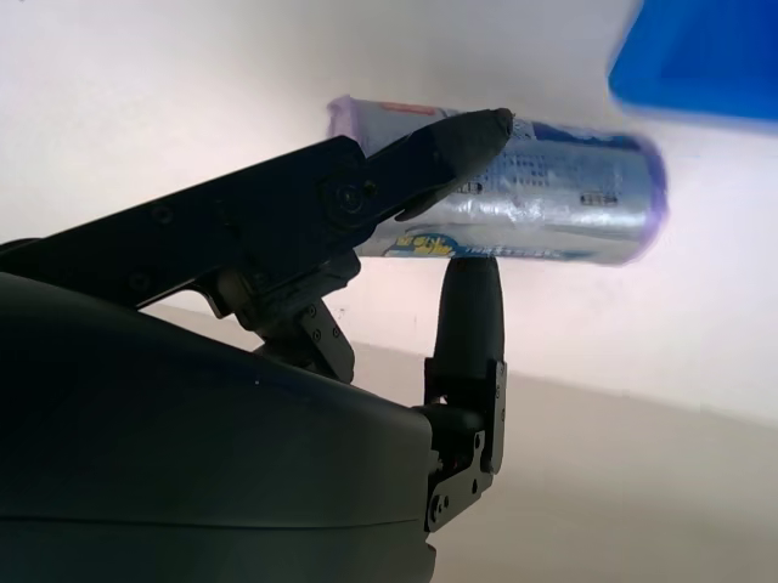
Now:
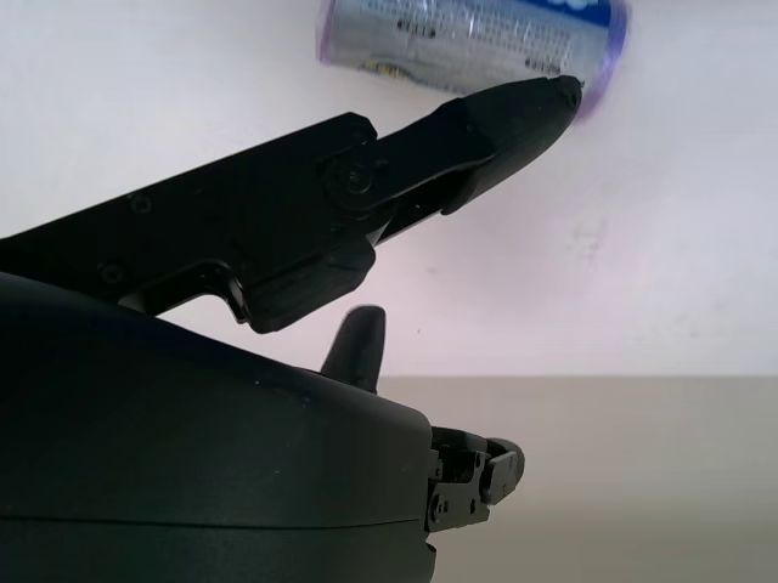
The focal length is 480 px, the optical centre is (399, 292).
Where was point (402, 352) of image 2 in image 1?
[395, 332]
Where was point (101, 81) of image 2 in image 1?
[163, 53]
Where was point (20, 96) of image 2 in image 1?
[61, 42]
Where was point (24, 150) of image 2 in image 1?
[51, 91]
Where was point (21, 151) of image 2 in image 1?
[47, 91]
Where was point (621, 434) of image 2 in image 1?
[573, 434]
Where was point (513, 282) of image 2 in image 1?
[525, 305]
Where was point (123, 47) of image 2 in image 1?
[200, 29]
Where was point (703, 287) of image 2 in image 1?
[692, 343]
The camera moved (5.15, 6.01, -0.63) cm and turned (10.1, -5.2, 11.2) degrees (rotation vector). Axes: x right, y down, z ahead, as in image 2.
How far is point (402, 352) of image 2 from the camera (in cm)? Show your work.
In image 1: (395, 332)
Lens distortion: small
Corrected for the turn = (395, 332) rotated by (-10.1, 5.2, -11.2) degrees = (456, 415)
Shift in y = 415 − 352 = 63 px
Pixels from centre = 415 − 292 = 123 px
Depth = (focal length × move down − pixels from centre × move ahead) / shift = (480 × 6.01 − 123 × (-0.63)) / 63 = (2884.8 − (-77.49)) / 63 = 2962.29 / 63 = 47.0 cm
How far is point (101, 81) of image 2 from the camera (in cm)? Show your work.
In image 1: (163, 53)
Lens distortion: small
Corrected for the turn = (163, 53) rotated by (-10.1, 5.2, -11.2) degrees = (197, 198)
Shift in y = 198 − 81 = 117 px
Pixels from centre = 198 − 292 = -94 px
Depth = (focal length × move down − pixels from centre × move ahead) / shift = (480 × 6.01 − (-94) × (-0.63)) / 117 = (2884.8 − 59.22) / 117 = 2825.58 / 117 = 24.2 cm
